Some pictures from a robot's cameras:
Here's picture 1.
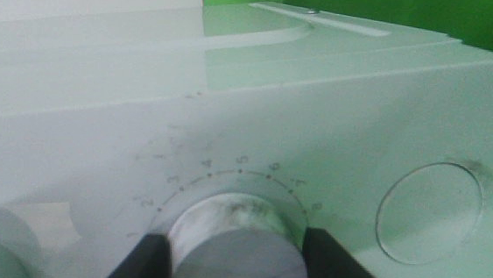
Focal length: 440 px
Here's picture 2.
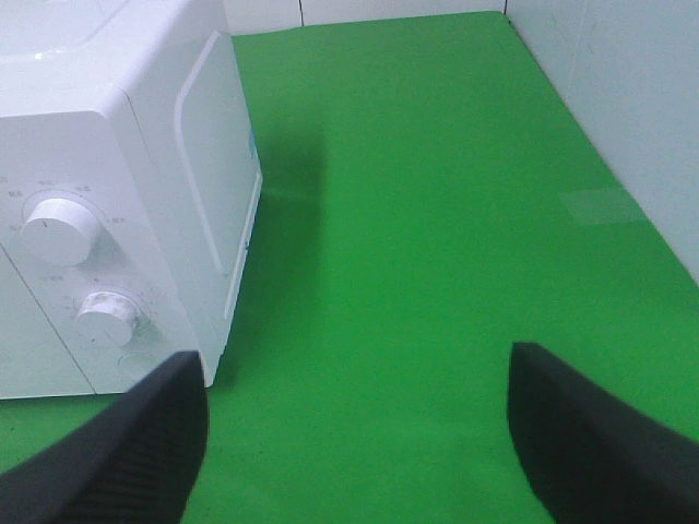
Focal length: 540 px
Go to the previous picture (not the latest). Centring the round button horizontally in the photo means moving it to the left.
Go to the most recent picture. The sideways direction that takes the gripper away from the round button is right.
